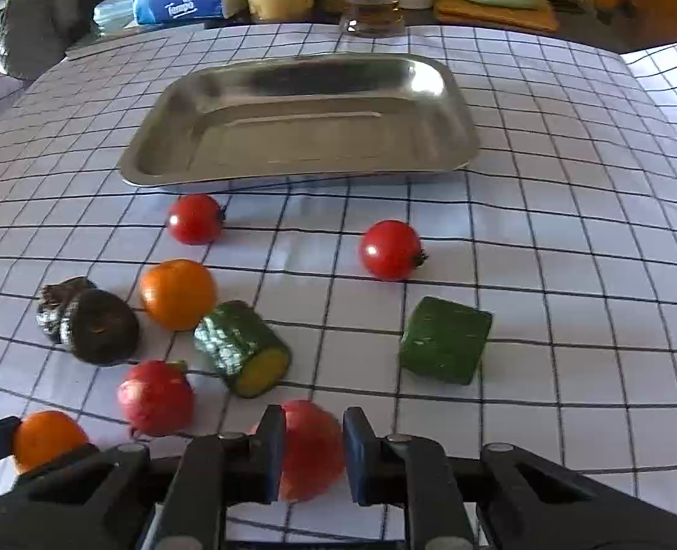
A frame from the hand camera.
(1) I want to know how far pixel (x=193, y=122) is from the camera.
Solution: 0.39 m
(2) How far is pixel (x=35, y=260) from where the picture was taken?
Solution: 0.29 m
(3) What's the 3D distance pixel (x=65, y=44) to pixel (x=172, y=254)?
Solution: 0.79 m
